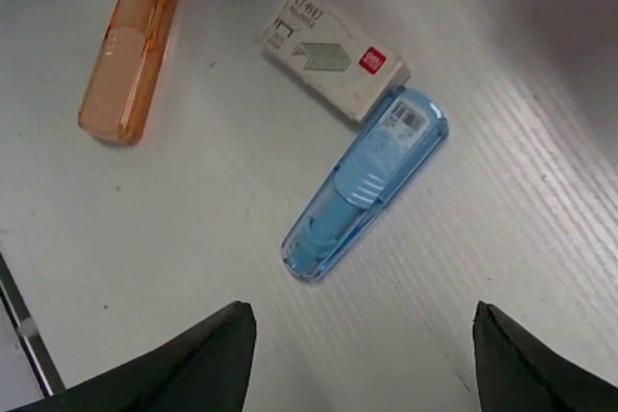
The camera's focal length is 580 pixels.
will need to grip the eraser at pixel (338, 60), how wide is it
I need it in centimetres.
2.9 cm

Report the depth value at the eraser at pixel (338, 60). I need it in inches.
8.8 in

